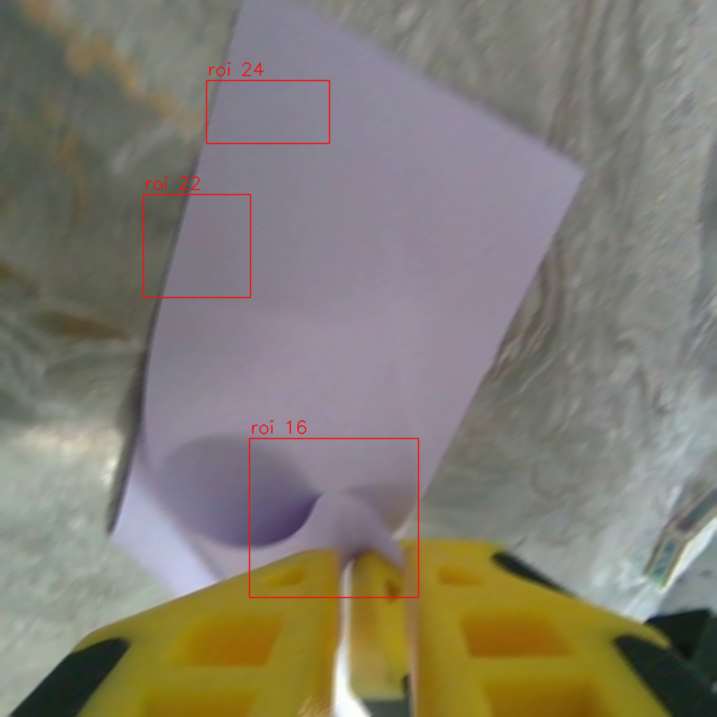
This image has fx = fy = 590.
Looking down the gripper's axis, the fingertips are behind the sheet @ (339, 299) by 2 inches.
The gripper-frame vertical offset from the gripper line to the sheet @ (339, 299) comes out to 1 inch up.
